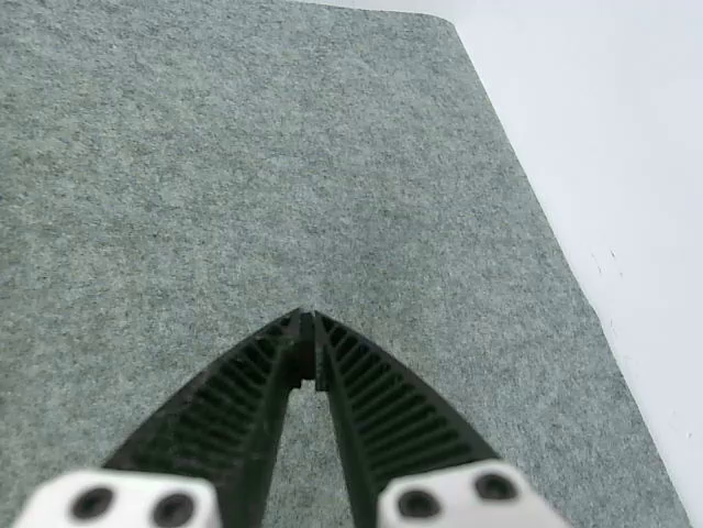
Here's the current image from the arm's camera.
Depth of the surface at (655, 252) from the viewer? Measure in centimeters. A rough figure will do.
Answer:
Approx. 34cm.
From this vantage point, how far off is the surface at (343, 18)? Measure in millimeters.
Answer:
Approx. 388mm.
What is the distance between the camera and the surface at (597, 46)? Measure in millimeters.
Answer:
Approx. 354mm.
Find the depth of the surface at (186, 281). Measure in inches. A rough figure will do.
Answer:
Approx. 11in.
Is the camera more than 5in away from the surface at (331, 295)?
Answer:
Yes.
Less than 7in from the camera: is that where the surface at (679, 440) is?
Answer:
No.
